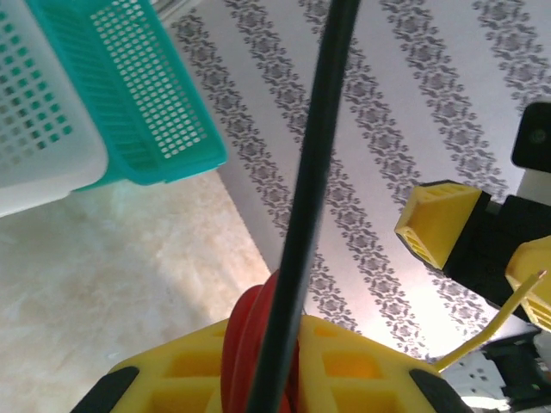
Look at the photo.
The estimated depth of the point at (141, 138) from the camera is 533 mm.
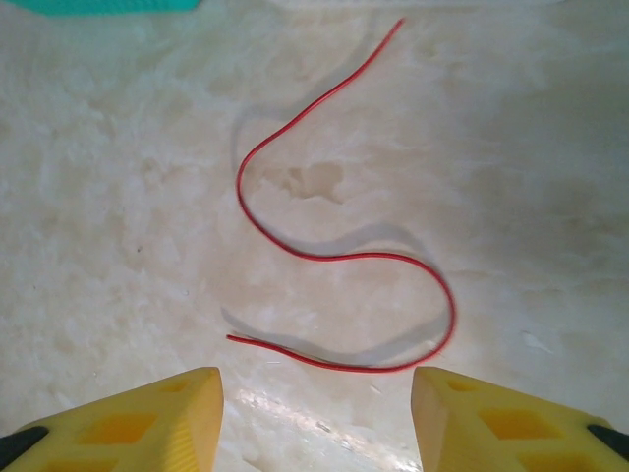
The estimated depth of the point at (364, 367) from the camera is 236 mm.
